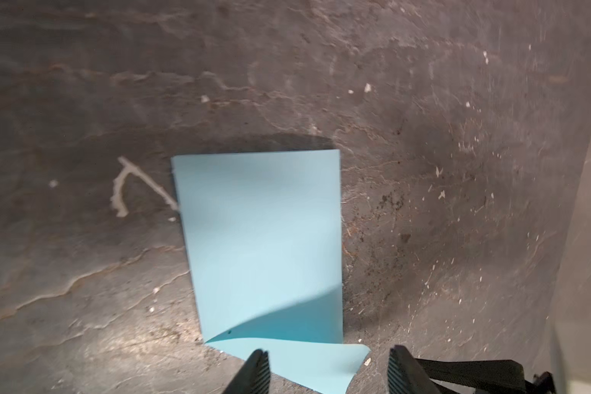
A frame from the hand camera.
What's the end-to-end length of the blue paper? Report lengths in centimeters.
15.2
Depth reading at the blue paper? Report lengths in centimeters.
15.5
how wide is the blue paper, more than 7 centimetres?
yes
